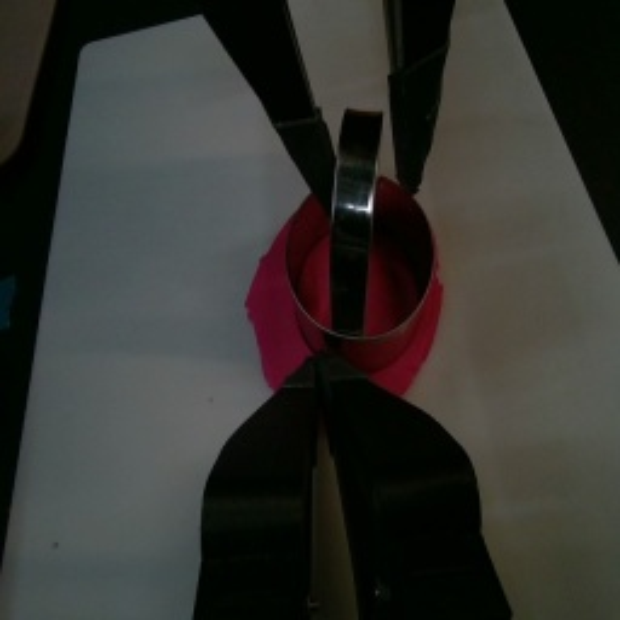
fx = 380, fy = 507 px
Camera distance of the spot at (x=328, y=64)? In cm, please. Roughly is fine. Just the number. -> 22
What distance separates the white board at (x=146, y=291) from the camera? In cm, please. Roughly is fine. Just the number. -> 18
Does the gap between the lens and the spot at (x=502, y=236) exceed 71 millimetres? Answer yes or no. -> Yes
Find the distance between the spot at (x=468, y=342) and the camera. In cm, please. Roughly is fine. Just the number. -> 16
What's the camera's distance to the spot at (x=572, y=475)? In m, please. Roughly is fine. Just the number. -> 0.14
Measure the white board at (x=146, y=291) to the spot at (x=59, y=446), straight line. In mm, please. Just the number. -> 63
